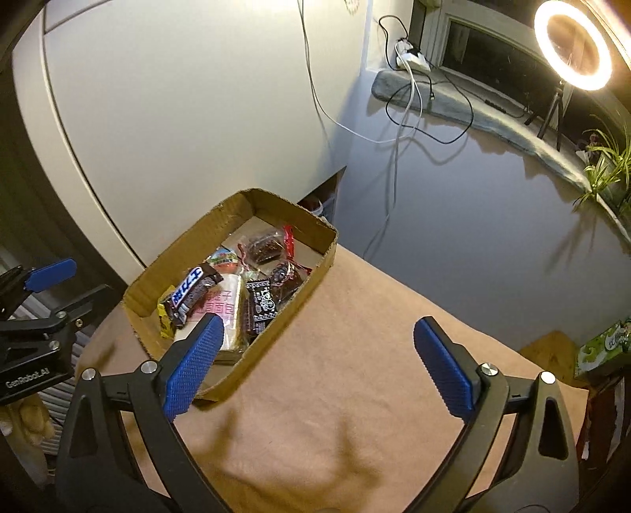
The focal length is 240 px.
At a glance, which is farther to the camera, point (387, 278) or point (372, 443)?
point (387, 278)

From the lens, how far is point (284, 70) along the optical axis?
0.344 m

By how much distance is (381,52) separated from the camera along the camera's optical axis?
496mm

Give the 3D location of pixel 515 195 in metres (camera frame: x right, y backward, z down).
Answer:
(0.481, -0.435, -0.130)

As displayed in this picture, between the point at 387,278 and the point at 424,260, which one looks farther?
the point at 424,260

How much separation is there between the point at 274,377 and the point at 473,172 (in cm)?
59.8

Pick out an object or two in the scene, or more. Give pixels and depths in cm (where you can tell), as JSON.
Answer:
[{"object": "tan table", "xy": [355, 355], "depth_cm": 26.9}, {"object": "wrapped bread slice", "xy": [226, 315]}, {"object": "black patterned packet", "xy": [260, 308], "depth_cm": 28.6}, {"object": "shallow cardboard box", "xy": [315, 272], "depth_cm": 29.8}, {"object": "green box", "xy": [603, 347]}]

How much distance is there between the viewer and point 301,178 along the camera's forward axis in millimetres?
590

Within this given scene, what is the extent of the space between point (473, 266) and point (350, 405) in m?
0.614

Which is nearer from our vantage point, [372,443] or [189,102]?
[372,443]

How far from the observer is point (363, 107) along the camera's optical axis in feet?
1.894

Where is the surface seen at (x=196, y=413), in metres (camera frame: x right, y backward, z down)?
(-0.140, -0.209, 0.191)

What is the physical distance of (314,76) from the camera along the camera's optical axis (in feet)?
1.334

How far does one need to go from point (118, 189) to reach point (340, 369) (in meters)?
0.366

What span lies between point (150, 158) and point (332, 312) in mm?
324

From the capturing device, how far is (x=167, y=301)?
257 mm

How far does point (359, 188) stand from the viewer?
0.777m

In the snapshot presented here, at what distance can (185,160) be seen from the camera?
0.310m
